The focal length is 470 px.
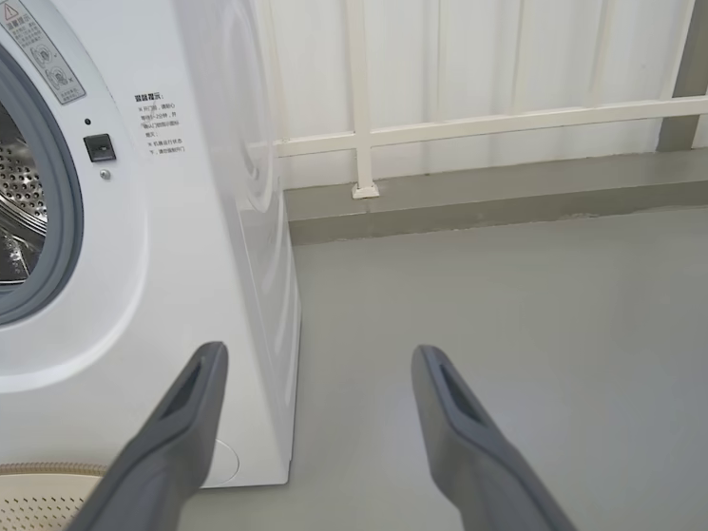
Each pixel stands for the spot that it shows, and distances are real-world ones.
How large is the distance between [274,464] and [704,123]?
4.396ft

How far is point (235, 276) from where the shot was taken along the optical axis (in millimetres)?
411

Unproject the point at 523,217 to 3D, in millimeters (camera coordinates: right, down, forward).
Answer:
(403, -117, 1189)

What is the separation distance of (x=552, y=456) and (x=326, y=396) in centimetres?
31.2

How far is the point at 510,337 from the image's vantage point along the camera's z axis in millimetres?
822

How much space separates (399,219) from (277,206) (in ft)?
1.750

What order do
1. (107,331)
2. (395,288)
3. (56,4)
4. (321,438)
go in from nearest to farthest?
(56,4), (107,331), (321,438), (395,288)

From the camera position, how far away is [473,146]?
1303 millimetres

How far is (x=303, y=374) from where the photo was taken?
765mm

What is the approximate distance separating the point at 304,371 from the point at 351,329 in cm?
13.6

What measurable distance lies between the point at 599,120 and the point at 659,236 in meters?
0.313

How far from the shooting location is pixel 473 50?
1136 millimetres

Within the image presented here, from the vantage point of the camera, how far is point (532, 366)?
75.4cm

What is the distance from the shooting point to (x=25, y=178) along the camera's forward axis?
650mm

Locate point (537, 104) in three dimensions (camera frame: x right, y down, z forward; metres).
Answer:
(0.441, -0.392, 1.202)

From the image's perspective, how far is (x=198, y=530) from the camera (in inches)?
21.03

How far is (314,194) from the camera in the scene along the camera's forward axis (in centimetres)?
125.9

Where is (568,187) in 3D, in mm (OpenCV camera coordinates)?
(509, -187, 1190)

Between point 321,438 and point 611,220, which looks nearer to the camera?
point 321,438

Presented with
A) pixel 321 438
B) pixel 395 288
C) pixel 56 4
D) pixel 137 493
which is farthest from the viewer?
pixel 395 288

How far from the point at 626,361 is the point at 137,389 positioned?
0.693 metres

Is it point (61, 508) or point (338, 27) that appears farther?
point (338, 27)

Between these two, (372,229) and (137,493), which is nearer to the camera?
(137,493)
